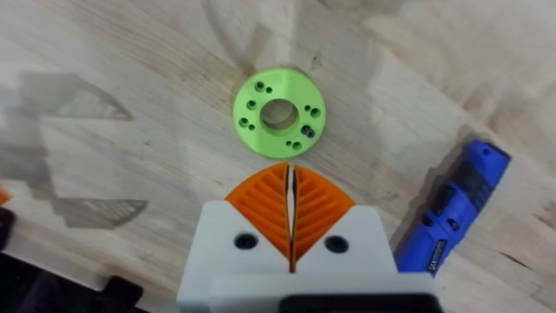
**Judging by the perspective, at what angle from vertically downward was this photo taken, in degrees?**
About 26 degrees.

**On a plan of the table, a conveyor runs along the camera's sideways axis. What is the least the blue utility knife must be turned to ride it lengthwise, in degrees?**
About 69 degrees.

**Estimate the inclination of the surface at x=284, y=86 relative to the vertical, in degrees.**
About 86 degrees.

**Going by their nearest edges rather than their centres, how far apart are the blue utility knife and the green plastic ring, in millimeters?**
About 145 mm.

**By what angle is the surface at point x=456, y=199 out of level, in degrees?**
About 26 degrees.

